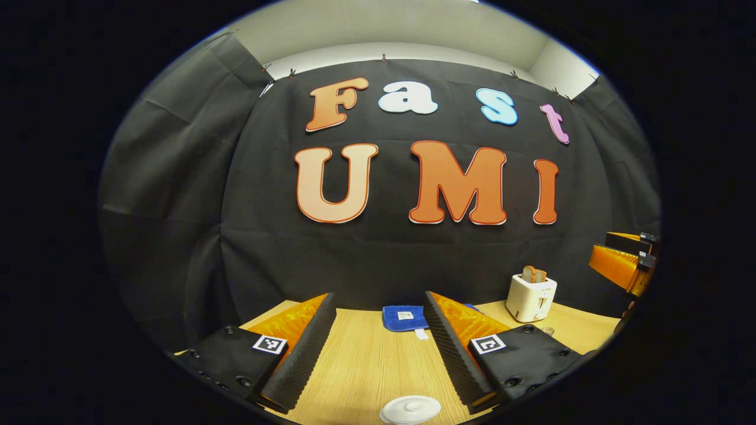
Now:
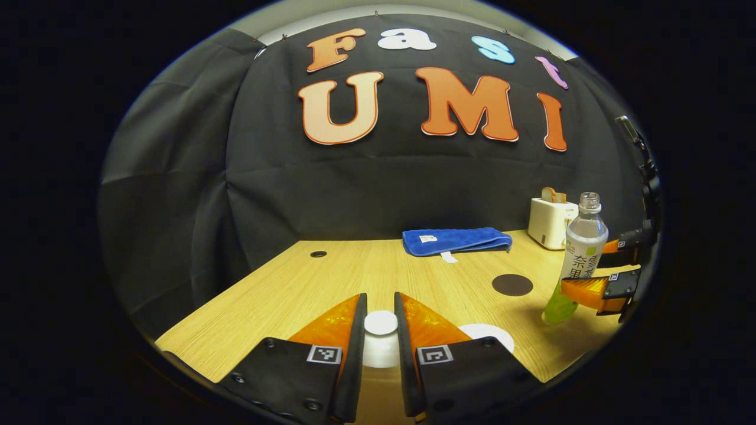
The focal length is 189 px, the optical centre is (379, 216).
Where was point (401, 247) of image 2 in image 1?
[380, 321]
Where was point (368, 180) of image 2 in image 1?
[353, 259]
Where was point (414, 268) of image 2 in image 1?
[387, 343]
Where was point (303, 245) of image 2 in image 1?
[288, 305]
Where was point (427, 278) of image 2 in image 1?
[396, 352]
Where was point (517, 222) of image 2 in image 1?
[497, 295]
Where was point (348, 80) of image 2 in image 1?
[343, 151]
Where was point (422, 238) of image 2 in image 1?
[399, 315]
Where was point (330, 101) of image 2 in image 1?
[324, 173]
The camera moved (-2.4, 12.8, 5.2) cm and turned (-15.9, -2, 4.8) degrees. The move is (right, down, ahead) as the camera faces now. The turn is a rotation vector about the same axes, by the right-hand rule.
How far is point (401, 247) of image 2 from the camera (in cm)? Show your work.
In image 1: (380, 321)
Lens distortion: too large to triangulate
Depth ≈ 61.8 cm
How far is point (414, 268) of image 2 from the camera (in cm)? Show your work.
In image 1: (387, 343)
Lens distortion: too large to triangulate
Depth ≈ 46.3 cm
